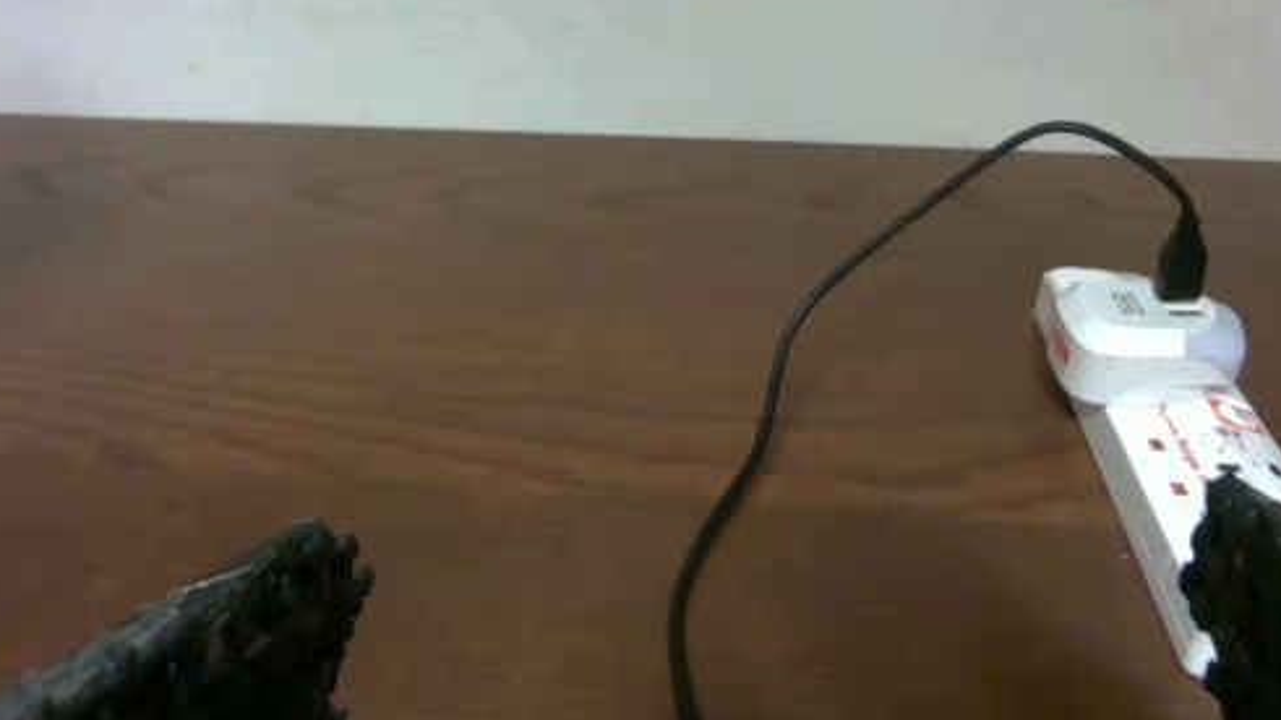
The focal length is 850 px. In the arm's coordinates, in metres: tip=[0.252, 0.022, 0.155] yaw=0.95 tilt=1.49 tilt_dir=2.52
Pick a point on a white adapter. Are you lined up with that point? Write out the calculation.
White adapter: pixel (1144, 353)
Going straight down, the gripper lands: below the picture
Error right in the picture ≈ 0.152 m
Error up in the picture ≈ 0.201 m
Picture right, in the arm's axes = (cos(yaw), sin(yaw)) = (cos(0.95), sin(0.95)) = (0.582, 0.813)
Picture up, in the arm's axes = (-sin(yaw), cos(yaw)) = (-0.813, 0.582)
Move = error right * picture right + error up * picture up = 0.152 * (0.582, 0.813) + 0.201 * (-0.813, 0.582) = (-0.075, 0.241) m
Target = tip + move = (0.252, 0.022) + (-0.075, 0.241) = (0.177, 0.263) m
Distance to move = sqrt((-0.075)^2 + 0.241^2) = 0.252 m
Lined up (within 0.02 m)? 0.252 >= 0.02, so no
